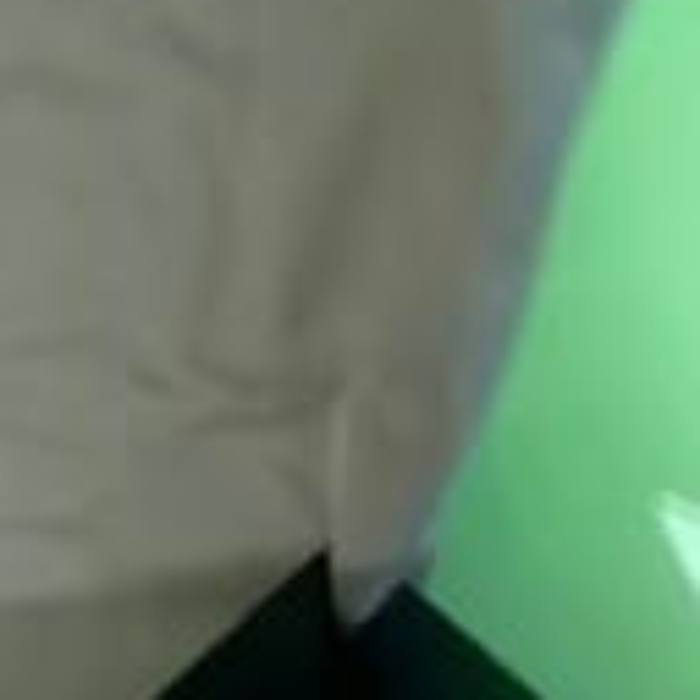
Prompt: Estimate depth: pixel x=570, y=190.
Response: About 17.2cm

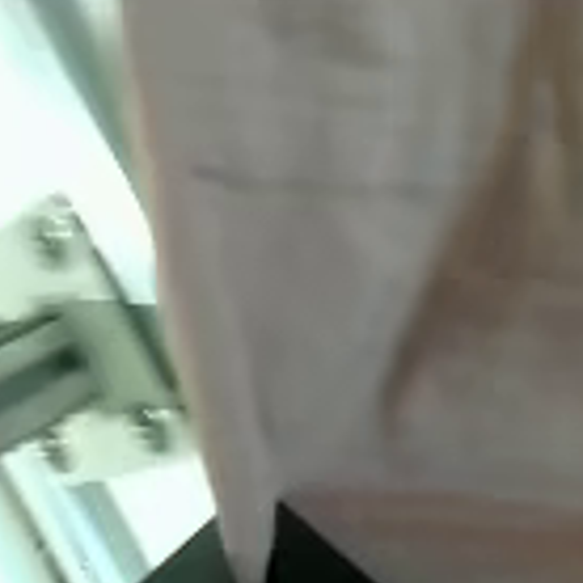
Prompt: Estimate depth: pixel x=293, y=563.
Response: About 13.3cm

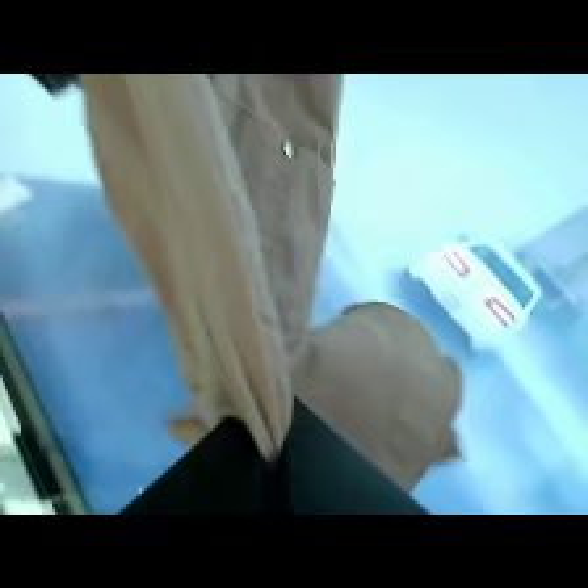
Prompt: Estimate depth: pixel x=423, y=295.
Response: About 61.0cm

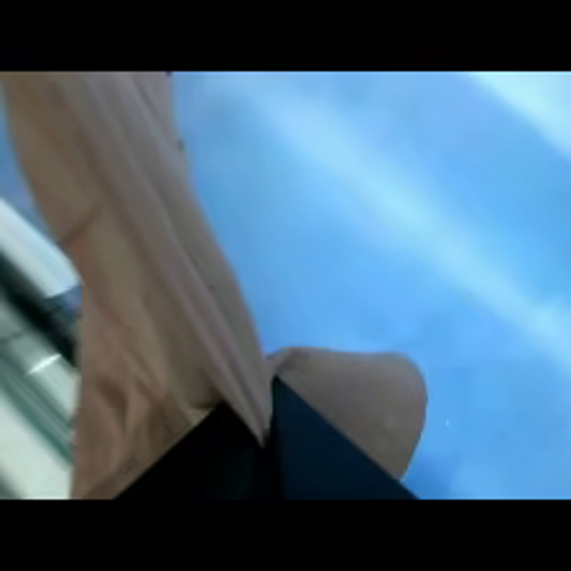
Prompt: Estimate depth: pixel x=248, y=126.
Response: About 43.5cm

